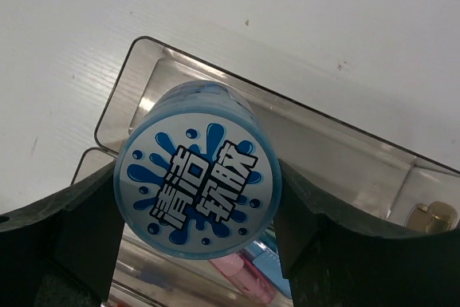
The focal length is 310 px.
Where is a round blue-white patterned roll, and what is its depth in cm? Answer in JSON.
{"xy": [198, 172], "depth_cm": 11.3}
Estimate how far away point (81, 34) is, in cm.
26.2
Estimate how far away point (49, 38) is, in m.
0.264
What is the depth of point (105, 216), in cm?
11.0
